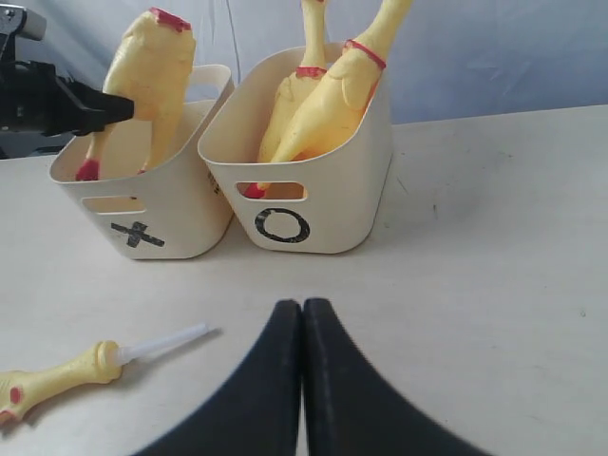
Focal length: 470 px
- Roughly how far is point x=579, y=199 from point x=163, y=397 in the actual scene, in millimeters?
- The distance is about 468 mm.
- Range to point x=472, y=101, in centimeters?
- 76.0 cm, roughly.
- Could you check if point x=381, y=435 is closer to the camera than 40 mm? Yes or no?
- no
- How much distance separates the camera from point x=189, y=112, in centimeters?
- Its depth is about 70.6 cm.
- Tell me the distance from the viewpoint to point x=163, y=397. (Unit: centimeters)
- About 45.4 cm.
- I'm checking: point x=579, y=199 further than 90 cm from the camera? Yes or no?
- no
